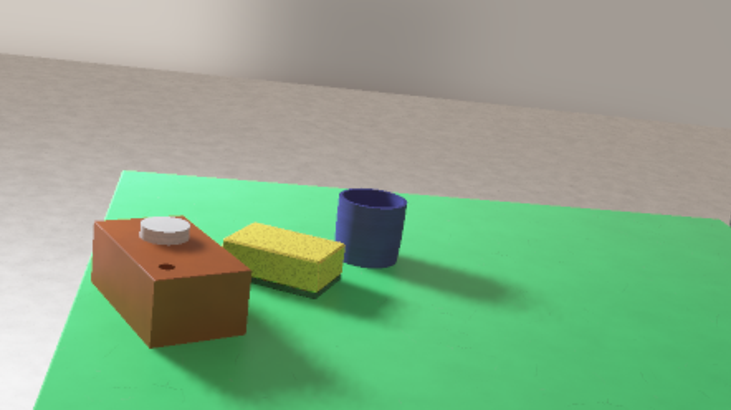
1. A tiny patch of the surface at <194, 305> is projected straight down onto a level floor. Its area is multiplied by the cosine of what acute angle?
90 degrees
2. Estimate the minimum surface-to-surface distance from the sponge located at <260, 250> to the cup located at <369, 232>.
4 cm
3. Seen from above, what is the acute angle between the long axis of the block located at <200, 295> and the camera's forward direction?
34 degrees
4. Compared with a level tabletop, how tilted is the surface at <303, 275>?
90 degrees
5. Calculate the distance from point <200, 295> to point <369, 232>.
25 cm
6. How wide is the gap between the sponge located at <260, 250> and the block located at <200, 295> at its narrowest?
4 cm
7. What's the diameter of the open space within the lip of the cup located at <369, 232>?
6 cm
